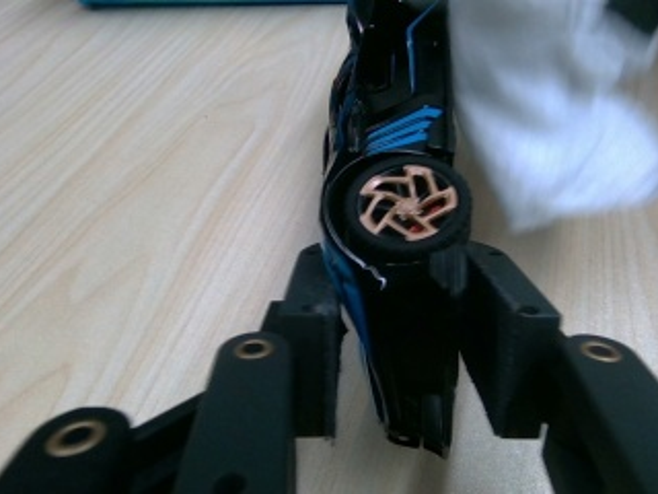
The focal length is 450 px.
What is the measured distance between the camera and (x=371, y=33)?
97 millimetres

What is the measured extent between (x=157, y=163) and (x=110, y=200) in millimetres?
23

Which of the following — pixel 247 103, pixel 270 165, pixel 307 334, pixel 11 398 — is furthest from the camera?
pixel 247 103

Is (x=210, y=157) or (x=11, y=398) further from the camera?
(x=210, y=157)

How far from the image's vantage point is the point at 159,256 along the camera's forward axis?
159 mm

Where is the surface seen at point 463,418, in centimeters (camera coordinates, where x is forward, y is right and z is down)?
(11.5, 3.6, 4.5)

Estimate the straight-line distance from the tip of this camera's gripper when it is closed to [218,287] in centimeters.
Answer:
6.4

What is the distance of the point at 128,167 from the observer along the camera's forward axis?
187mm

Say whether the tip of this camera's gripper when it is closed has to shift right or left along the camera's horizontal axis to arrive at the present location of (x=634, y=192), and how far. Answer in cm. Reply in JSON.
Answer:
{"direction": "right", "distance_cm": 4.6}

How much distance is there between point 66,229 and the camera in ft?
0.561

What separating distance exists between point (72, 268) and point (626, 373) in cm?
16.5

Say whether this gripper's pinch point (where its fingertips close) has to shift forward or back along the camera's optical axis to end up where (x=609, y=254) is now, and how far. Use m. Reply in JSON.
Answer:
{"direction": "forward", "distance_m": 0.025}

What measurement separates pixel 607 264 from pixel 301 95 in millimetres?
142

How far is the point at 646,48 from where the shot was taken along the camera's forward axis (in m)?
0.090

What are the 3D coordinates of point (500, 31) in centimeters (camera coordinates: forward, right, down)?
(9.1, 3.6, -4.5)

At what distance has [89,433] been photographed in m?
0.059

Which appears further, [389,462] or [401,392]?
[389,462]

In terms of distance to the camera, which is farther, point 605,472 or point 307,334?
point 307,334

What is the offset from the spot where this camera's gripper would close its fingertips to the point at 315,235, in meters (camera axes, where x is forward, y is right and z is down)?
(0.043, -0.022, -0.011)

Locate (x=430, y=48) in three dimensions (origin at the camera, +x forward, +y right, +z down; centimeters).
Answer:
(9.3, 2.2, -4.2)

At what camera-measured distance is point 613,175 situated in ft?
0.294

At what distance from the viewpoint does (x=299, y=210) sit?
0.164m

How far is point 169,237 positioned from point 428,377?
4.54 inches

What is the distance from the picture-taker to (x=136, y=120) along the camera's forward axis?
0.205m

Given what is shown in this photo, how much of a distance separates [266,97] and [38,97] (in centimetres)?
11.3

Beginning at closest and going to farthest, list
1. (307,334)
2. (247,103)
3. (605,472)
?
(605,472), (307,334), (247,103)
